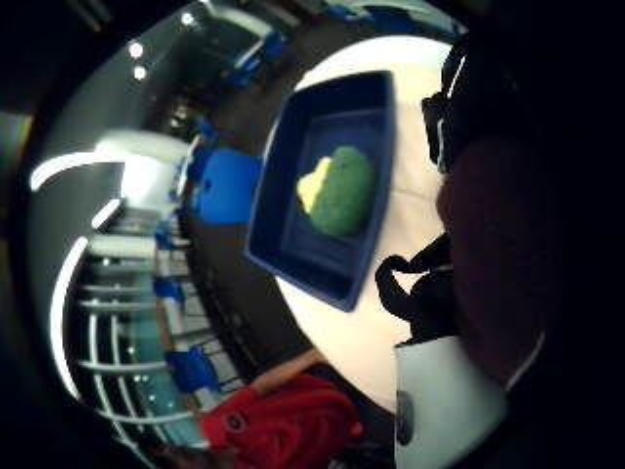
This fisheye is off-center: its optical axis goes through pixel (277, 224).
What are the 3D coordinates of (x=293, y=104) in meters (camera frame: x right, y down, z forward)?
(0.040, -0.307, 0.321)

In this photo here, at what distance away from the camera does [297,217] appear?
0.35 meters

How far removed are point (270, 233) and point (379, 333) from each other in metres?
0.30

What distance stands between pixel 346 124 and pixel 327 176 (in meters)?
0.18

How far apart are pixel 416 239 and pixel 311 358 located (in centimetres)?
49.5

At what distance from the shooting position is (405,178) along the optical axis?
20.4 cm

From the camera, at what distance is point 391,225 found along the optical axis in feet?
0.71

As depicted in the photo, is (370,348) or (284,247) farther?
(284,247)

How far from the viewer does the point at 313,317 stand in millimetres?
300

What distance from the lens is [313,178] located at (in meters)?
0.26

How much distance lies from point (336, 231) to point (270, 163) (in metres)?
0.21

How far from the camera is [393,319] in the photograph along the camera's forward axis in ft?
0.62

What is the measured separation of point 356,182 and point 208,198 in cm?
82.8

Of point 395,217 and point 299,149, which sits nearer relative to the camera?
point 395,217

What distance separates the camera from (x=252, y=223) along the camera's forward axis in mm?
324

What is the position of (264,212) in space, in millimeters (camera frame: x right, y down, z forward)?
(-30, -29, 336)

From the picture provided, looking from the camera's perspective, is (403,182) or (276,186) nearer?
(403,182)

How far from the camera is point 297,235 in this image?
1.128 ft

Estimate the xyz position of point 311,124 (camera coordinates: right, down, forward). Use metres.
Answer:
(0.089, -0.269, 0.352)

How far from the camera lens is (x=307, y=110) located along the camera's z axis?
0.33 meters

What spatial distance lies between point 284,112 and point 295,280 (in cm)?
36.8
